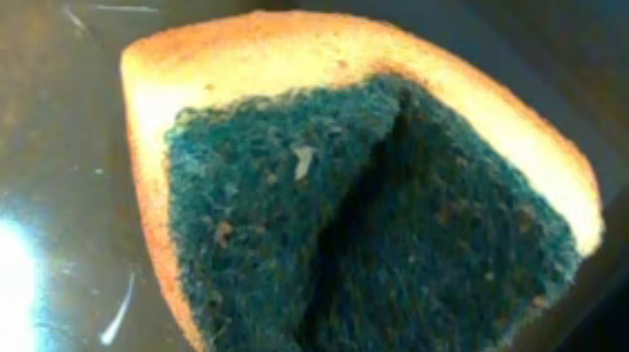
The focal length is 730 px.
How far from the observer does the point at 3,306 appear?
0.166 metres

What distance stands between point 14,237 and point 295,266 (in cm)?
10.9

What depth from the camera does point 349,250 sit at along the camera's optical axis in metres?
0.082

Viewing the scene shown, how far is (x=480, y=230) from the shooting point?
7.7 centimetres

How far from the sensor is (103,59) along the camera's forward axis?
0.156 metres

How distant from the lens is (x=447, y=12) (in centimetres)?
16.4

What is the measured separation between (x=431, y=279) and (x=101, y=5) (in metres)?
0.106

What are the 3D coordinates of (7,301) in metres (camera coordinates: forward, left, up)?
(0.166, 0.070, -0.028)

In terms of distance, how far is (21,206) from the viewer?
162 mm

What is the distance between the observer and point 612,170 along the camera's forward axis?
178mm

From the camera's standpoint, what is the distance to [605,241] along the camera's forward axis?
181 millimetres

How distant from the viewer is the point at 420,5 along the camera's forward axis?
163 mm

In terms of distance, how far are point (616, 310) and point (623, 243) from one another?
16mm

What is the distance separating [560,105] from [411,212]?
4.19 inches

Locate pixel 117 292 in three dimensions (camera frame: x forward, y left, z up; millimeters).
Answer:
(169, 46, -27)

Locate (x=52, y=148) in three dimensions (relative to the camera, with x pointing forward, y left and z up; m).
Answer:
(0.160, 0.059, 0.006)
